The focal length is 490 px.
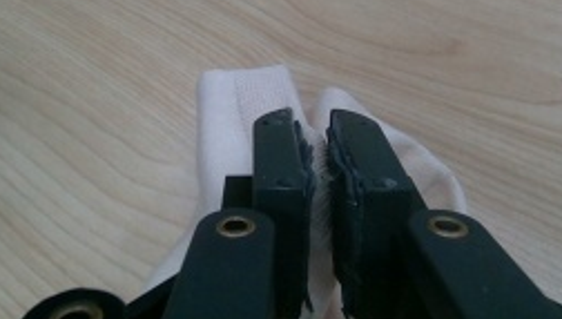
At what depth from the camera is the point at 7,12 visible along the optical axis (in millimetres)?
238

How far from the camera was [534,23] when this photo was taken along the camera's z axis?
176 mm

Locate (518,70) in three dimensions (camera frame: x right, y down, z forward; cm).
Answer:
(8.3, -3.1, 16.8)

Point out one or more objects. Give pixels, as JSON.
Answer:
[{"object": "white sock", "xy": [248, 110]}]

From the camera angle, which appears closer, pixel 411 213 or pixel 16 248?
pixel 411 213

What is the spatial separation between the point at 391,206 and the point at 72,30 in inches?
7.89

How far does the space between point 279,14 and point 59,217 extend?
118 mm

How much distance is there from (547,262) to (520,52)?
0.247 feet

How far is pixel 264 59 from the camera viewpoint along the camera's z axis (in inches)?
7.57

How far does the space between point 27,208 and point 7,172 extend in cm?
2.1

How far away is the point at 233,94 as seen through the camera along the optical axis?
111 mm

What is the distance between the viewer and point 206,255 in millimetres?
63

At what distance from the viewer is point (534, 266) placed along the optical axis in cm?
13.9

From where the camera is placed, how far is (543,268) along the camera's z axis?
0.454 ft

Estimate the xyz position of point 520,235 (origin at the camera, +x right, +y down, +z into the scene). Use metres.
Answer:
(0.070, 0.022, 0.144)

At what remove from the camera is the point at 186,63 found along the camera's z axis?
0.653ft

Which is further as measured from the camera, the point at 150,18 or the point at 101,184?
the point at 150,18

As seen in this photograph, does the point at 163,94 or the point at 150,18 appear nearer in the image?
the point at 163,94
